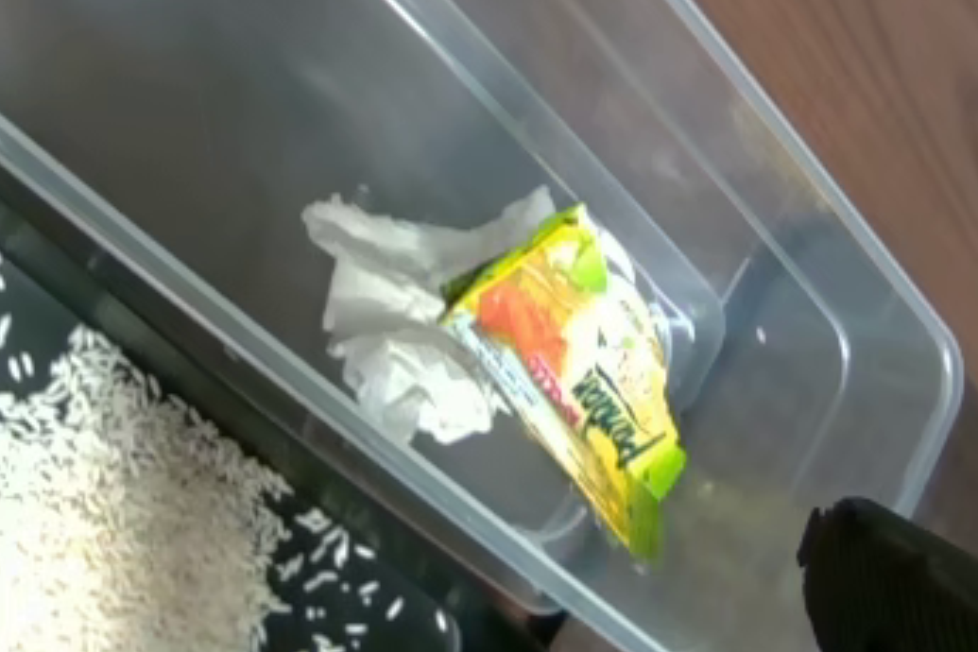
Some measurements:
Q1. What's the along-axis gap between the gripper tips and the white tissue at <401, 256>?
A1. Looks like 17 centimetres.

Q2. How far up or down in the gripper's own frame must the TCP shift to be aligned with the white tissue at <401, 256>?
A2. It's 6 centimetres down.

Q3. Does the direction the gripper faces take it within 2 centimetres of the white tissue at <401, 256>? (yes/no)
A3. No.

